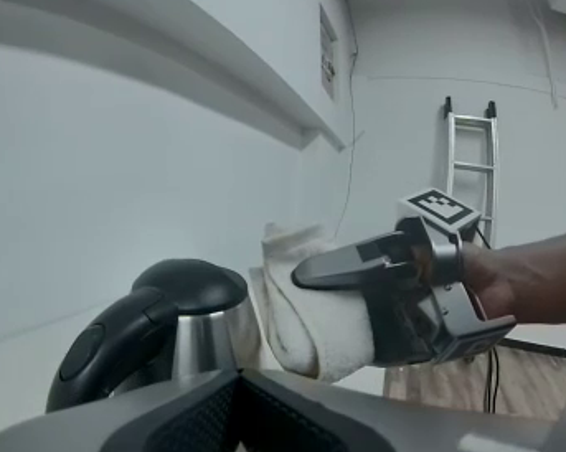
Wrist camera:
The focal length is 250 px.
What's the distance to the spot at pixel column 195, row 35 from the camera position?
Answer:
54.6 cm
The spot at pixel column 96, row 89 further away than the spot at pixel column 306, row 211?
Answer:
no
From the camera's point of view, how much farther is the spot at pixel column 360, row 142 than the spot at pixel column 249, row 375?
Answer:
184.0 cm
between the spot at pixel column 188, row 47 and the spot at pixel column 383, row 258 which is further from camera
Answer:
the spot at pixel column 188, row 47
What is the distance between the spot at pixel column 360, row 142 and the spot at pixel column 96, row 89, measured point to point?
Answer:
185.7 cm
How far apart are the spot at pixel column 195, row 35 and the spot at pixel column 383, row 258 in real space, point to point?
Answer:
69.6 cm
